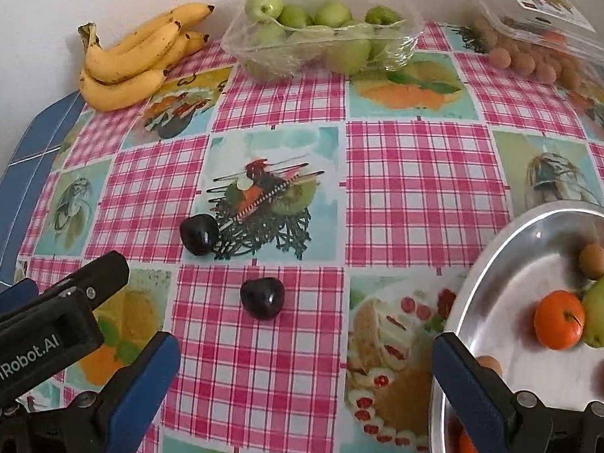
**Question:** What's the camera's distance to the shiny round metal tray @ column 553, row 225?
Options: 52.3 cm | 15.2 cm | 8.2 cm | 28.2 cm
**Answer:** 15.2 cm

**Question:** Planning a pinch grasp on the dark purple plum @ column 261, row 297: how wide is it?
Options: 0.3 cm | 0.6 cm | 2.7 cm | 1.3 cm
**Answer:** 2.7 cm

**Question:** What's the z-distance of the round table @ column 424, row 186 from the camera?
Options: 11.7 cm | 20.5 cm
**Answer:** 20.5 cm

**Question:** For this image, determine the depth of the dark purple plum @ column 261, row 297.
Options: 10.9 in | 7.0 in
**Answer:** 7.0 in

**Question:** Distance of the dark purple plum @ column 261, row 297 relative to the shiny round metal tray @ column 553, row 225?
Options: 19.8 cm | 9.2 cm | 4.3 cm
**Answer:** 19.8 cm

